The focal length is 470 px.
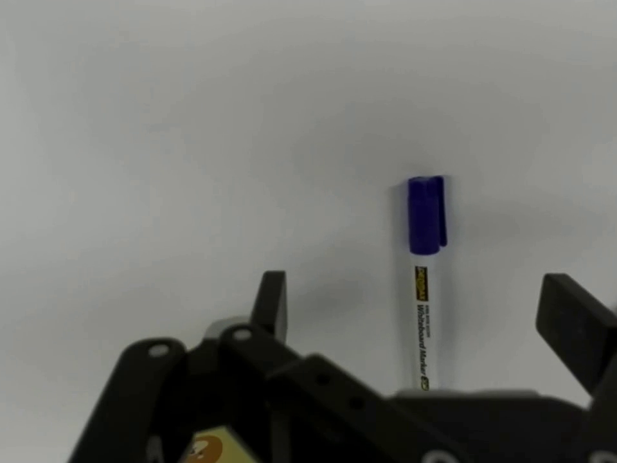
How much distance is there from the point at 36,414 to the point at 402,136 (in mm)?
265

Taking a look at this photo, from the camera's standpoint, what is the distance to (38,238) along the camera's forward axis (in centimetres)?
25.2

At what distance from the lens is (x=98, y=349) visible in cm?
27.2

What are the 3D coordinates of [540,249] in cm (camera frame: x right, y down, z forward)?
(12.5, 1.0, 24.9)

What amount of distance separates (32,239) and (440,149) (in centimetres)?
21.5

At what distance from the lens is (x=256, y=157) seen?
0.236 metres

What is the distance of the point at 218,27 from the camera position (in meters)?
0.218

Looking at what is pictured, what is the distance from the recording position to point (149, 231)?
0.249 meters

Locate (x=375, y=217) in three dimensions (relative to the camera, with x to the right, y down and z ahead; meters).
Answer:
(0.035, -0.008, 0.245)

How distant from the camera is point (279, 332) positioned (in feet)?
0.440

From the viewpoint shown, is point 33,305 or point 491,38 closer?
point 491,38

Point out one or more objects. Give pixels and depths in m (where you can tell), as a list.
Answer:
- marker (424, 218): 0.231 m
- mug (216, 449)

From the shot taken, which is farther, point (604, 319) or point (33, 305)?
point (33, 305)

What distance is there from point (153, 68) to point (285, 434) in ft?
0.609

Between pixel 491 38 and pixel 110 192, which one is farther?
pixel 110 192

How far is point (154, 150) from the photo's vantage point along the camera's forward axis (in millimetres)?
236

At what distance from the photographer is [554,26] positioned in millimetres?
215

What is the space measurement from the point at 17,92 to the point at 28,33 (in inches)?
1.09
